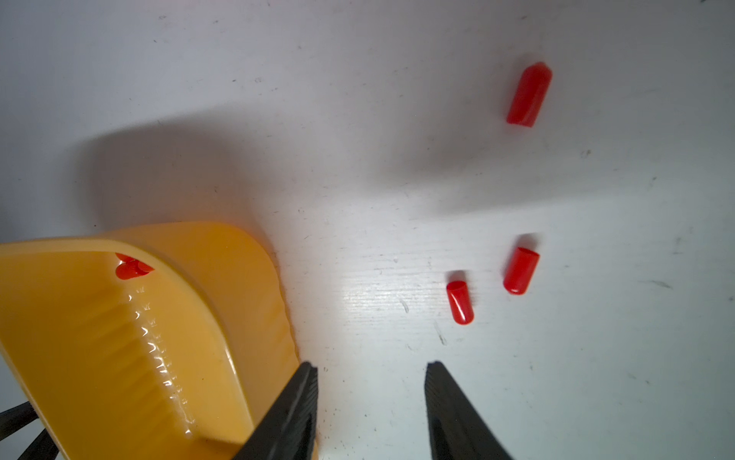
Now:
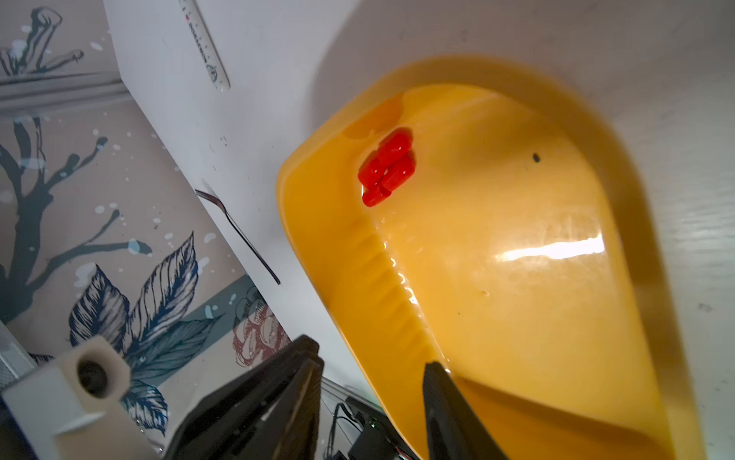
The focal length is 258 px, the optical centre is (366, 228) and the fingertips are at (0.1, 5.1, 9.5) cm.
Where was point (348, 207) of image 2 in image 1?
[95, 277]
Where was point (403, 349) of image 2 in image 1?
[141, 418]
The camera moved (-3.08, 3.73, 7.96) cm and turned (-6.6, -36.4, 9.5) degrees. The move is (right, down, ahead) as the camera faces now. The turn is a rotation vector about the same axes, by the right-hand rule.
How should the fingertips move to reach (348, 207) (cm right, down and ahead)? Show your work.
Match in image 1: (95, 277)
Lens distortion: small, but non-square pixels can throw off triangulation
Estimated depth ≈ 17.8 cm
Right of the camera ≈ -1.2 cm
Down from the camera ≈ -1.3 cm
From the fingertips = (right, down, depth) - fingertips = (-1.2, -1.3, 17.8) - (0.1, 5.1, 9.5) = (-1.3, -6.4, 8.3) cm
Between the fingers? no
